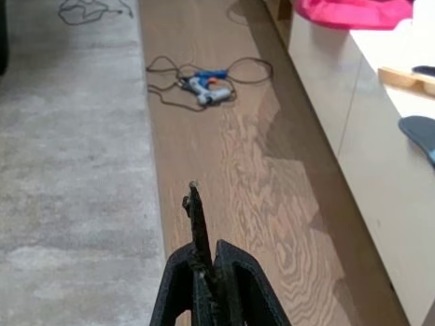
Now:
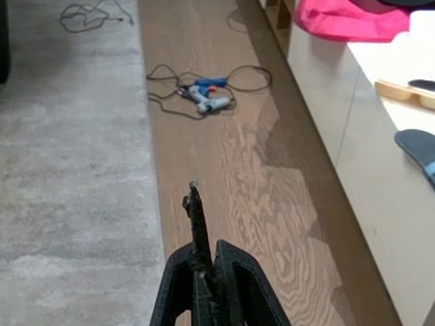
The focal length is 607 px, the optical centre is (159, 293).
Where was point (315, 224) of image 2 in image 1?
[316, 216]
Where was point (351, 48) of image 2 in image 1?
[353, 36]
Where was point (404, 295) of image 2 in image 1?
[408, 286]
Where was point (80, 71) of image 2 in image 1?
[79, 63]
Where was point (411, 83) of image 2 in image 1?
[414, 69]
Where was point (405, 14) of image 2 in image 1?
[408, 1]
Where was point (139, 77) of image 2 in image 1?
[138, 69]
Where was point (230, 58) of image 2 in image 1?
[230, 50]
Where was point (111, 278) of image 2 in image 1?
[110, 270]
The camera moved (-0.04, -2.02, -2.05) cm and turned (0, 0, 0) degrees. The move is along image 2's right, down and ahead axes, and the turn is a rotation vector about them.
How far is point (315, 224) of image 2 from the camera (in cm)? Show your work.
In image 1: (316, 216)
Lens distortion: small
Corrected for the turn = (316, 216) rotated by (0, 0, 0) degrees = (316, 216)
Shift in y = 216 - 224 = -8 px, too small to triangulate
Estimated depth ≈ 157.6 cm
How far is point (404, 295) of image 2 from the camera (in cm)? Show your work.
In image 1: (408, 286)
Lens distortion: small
Corrected for the turn = (408, 286) rotated by (0, 0, 0) degrees = (408, 286)
Shift in y = 286 - 295 = -9 px, too small to triangulate
Estimated depth ≈ 120.4 cm
